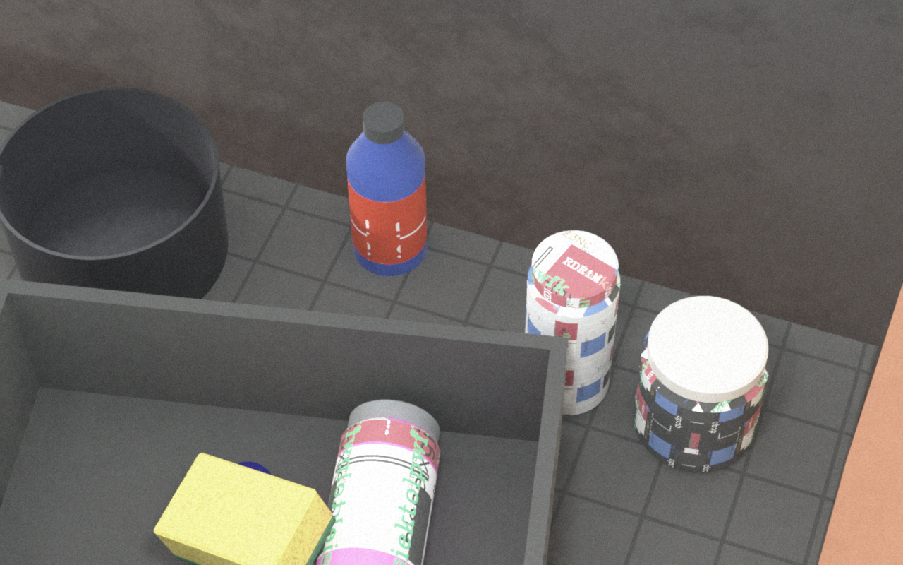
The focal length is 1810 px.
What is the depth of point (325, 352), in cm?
126.0
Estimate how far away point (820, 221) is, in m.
1.56
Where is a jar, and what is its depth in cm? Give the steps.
Position in the image: (383, 486)
Edges: (333, 478), (433, 494)
Apparent span = √((433 − 333)² + (494 − 478)²) = 101 px
True span ≈ 6.9 cm
Depth = focal length × true span / apparent span = 1810 × 6.9 / 101 = 123.7 cm
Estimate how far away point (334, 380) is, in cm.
128.6
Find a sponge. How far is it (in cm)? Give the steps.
Position in the image: (243, 518)
Edges: (171, 500), (320, 548)
Apparent span = √((320 − 171)² + (548 − 500)²) = 157 px
True span ≈ 10.5 cm
Depth = focal length × true span / apparent span = 1810 × 10.5 / 157 = 121.1 cm
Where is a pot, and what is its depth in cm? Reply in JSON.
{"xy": [115, 195], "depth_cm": 145.7}
